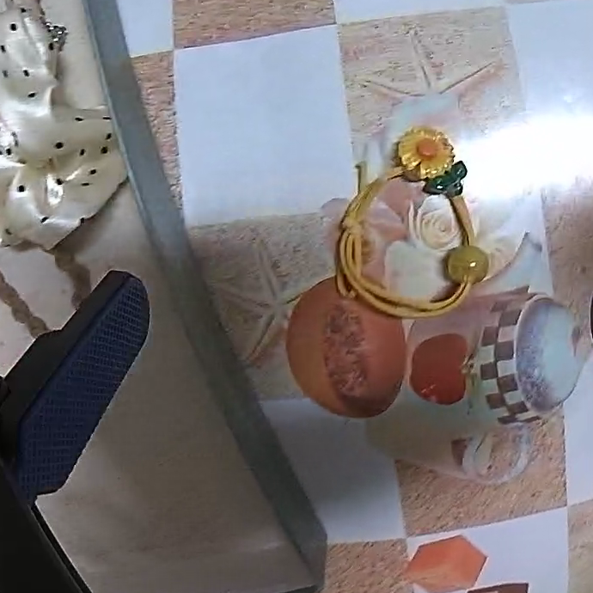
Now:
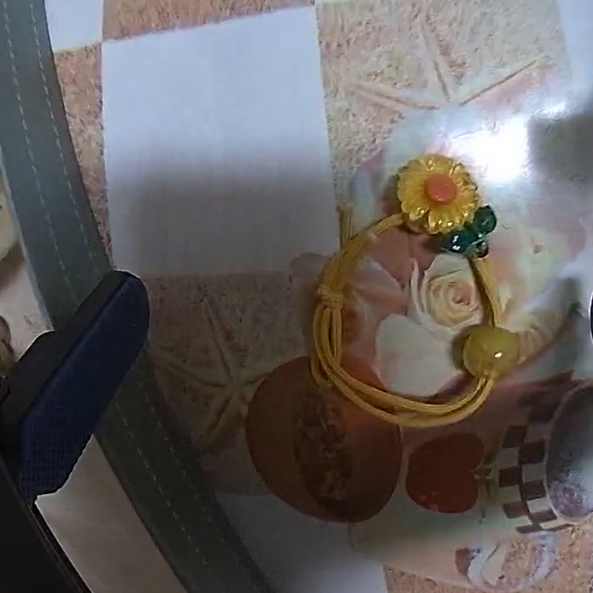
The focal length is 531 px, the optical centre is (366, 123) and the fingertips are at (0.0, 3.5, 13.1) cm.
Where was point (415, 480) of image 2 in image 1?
[417, 376]
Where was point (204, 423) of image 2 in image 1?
[253, 339]
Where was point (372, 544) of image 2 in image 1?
[385, 439]
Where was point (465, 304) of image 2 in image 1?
[448, 232]
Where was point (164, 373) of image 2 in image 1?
[222, 300]
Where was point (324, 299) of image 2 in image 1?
[348, 228]
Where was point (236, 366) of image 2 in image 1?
[280, 289]
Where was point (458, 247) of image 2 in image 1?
[441, 188]
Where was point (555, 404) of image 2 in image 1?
[518, 310]
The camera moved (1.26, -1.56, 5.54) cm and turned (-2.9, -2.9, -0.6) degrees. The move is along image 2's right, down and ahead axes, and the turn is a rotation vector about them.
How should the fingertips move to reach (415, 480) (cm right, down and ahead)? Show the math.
Same point in image 1: (417, 376)
Lens distortion: too large to triangulate
Depth by eye: about 11.8 cm
Right of the camera: about 1.3 cm
Down from the camera: about 9.5 cm
Offset = (right, down, depth) - fingertips = (1.3, 9.5, 11.8) - (0.0, 3.5, 13.1) = (1.3, 6.0, -1.3) cm
Between the fingers? no
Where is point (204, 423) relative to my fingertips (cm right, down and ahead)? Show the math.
Same point in image 1: (253, 339)
Lens distortion: too large to triangulate
Depth by eye: about 12.4 cm
Right of the camera: about -4.4 cm
Down from the camera: about 8.2 cm
Offset = (right, down, depth) - fingertips = (-4.4, 8.2, 12.4) - (0.0, 3.5, 13.1) = (-4.4, 4.7, -0.7) cm
Between the fingers? no
